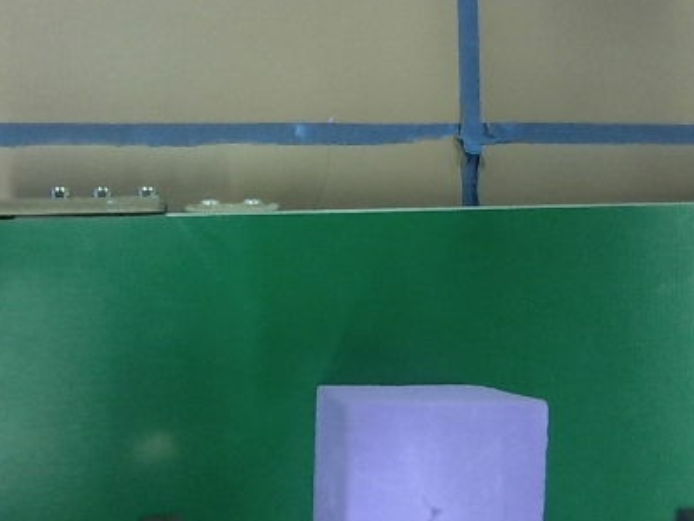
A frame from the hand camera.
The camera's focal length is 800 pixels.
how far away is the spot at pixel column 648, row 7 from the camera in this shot Roughly 37.6 cm
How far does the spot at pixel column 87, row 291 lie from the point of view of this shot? Roughly 26.4 cm
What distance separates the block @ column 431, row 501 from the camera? Roughly 22.1 cm
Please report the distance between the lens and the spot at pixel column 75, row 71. Roughly 33.5 cm
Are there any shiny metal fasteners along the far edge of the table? Yes, a few on the left.
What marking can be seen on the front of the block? There is a small dark mark low on its front face.
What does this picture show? A pale purple block sits on a green surface, with a tan backdrop crossed by strips of blue tape behind it.
